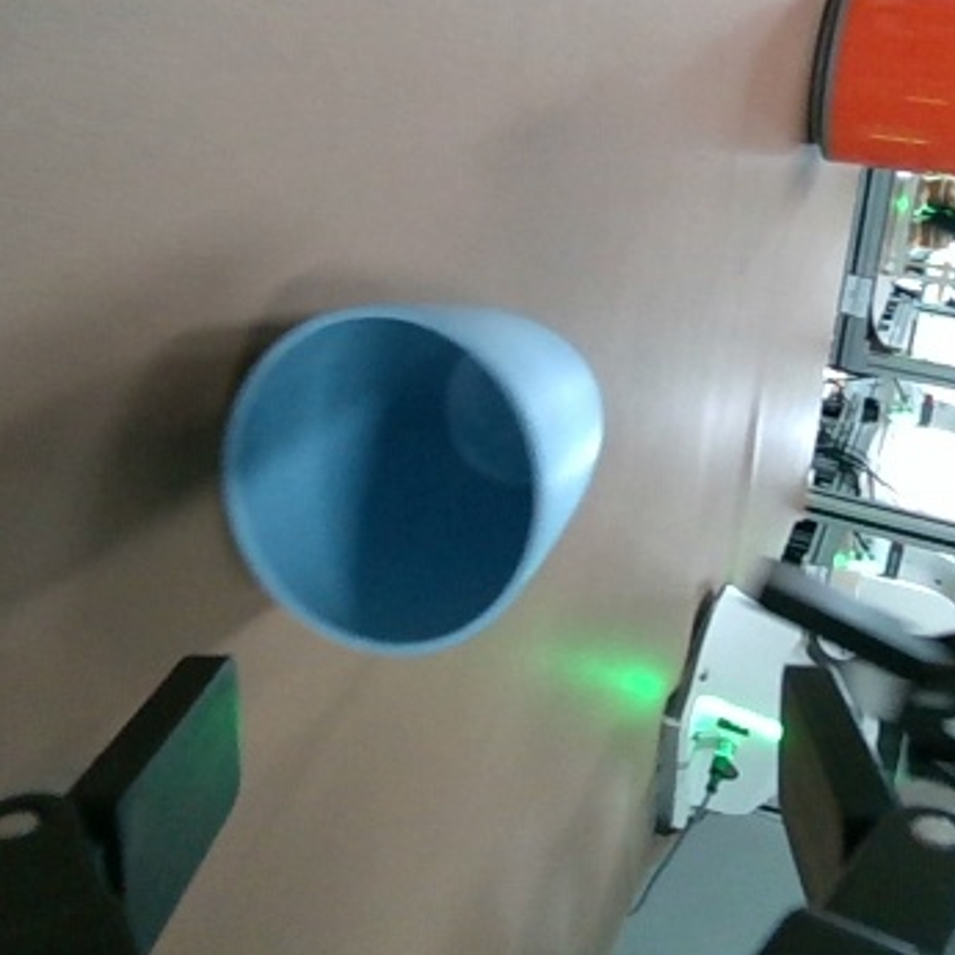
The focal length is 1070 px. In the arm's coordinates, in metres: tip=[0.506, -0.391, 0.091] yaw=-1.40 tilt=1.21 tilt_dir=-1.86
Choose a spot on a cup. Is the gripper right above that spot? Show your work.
Cup: pixel (412, 445)
Spot straight below the gripper: (31, 576)
Error right in the picture: about 0.118 m
Error up in the picture: about -0.047 m (measured parallel to the ground, though from here the point appears above the landing spot)
Picture right, in the arm's axes = (cos(yaw), sin(yaw)) = (cos(-1.40), sin(-1.40)) = (0.170, -0.985)
Picture up, in the arm's axes = (-sin(yaw), cos(yaw)) = (0.985, 0.170)
Move = error right * picture right + error up * picture up = 0.118 * (0.170, -0.985) + (-0.047) * (0.985, 0.170) = (-0.026, -0.124) m
Goal = tip + move = (0.506, -0.391) + (-0.026, -0.124) = (0.480, -0.515) m
Distance to move = sqrt((-0.026)^2 + (-0.124)^2) = 0.127 m
Lined up (within 0.02 m)? 0.127 >= 0.02, so no
